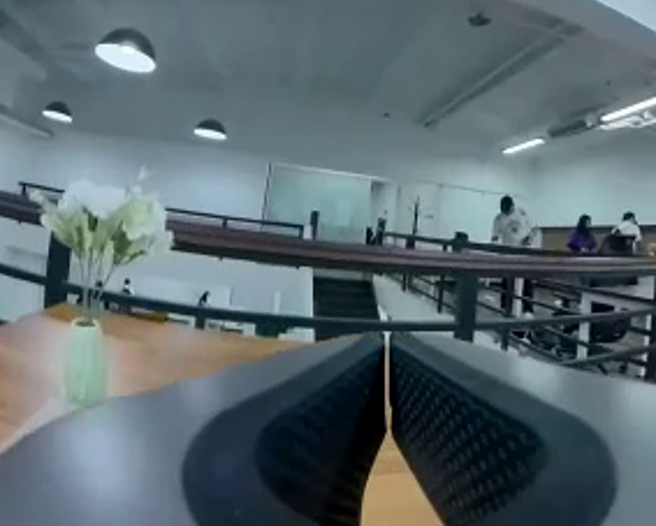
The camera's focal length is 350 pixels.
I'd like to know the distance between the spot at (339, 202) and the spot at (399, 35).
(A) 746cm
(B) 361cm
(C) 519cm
B
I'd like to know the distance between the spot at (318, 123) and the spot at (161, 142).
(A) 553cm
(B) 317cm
B
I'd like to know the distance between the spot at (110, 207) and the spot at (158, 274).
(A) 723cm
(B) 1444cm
A
